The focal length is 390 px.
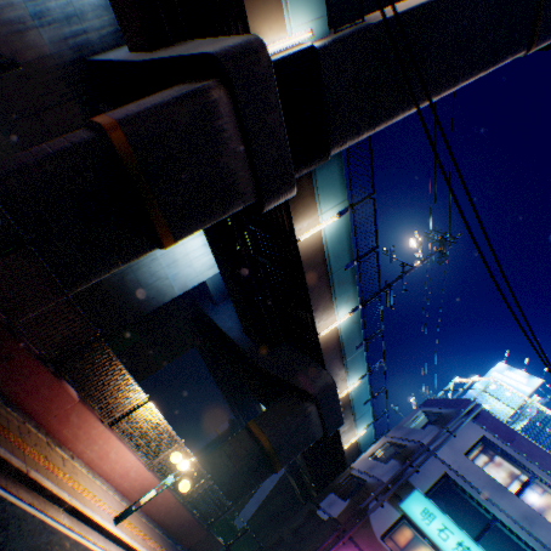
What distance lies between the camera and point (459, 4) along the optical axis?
1358cm

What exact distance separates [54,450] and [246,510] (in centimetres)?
4386

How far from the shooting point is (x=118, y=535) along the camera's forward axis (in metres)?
8.83

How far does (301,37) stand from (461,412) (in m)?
18.9

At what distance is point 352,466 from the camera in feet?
71.4

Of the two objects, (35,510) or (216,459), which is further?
(216,459)

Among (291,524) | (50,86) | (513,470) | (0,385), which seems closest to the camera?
(0,385)

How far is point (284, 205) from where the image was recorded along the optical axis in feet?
47.9

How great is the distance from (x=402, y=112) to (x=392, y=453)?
17.9 m

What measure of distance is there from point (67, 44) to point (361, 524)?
77.8 feet

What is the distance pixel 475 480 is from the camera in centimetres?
1758

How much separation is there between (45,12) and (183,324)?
17008 millimetres

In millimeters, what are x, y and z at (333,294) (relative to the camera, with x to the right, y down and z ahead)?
(2518, 897, 16737)

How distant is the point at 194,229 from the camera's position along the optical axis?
1111 centimetres

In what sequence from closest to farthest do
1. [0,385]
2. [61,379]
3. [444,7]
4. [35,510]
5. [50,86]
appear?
1. [35,510]
2. [0,385]
3. [61,379]
4. [444,7]
5. [50,86]

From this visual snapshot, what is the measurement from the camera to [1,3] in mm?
14611

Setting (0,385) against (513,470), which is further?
(513,470)

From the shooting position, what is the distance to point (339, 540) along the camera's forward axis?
16492mm

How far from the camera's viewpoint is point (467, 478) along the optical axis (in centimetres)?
1769

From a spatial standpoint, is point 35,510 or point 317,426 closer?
point 35,510

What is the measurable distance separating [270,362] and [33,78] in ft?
50.3

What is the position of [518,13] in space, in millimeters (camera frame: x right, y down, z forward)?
(9087, -9593, 15468)

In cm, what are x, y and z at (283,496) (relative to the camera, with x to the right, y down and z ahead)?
(97, 2613, 4291)
